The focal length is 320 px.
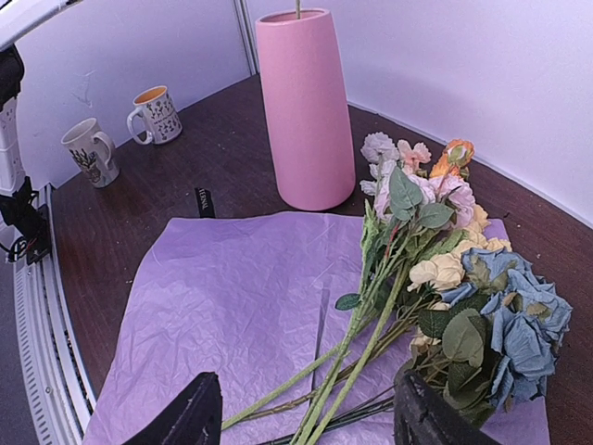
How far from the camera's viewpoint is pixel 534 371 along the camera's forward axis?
0.202 metres

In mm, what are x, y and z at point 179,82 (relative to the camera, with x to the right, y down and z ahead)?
(-356, -404, 810)

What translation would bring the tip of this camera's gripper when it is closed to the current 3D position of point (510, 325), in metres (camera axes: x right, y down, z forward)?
(0.176, 0.035, 0.123)

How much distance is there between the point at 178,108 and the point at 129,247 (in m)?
0.547

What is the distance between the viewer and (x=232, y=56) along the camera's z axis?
0.876 metres

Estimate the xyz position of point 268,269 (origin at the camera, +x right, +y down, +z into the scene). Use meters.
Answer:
(-0.043, 0.063, 0.404)

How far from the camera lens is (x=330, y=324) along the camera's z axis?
348mm

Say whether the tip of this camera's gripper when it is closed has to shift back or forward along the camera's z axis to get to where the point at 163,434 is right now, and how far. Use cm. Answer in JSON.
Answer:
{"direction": "back", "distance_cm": 3.6}

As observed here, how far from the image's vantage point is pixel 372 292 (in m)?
0.317

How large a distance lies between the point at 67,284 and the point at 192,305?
0.907ft

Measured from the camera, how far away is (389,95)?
62.2 centimetres

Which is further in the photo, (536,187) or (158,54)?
(158,54)

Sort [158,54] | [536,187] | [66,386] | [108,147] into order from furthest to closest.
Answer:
[158,54]
[108,147]
[536,187]
[66,386]

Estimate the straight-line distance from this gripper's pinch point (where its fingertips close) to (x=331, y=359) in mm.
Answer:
248

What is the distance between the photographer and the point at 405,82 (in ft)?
1.869

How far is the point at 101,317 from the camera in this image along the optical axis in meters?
0.385

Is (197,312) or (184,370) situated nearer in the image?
(184,370)

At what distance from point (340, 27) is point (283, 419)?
71.8 cm

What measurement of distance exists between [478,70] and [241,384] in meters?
0.579

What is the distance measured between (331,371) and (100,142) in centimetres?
60.3

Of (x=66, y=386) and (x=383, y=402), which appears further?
(x=66, y=386)

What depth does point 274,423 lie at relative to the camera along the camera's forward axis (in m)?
0.275

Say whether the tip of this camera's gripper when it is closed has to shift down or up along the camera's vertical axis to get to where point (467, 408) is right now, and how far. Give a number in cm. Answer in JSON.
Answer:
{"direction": "down", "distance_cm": 9.7}

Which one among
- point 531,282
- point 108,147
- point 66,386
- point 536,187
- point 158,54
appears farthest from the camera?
point 158,54

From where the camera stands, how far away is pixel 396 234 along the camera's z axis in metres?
0.343

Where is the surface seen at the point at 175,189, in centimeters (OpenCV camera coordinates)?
(-23.7, -5.8, 55.9)

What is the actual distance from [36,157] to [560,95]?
3.733 feet
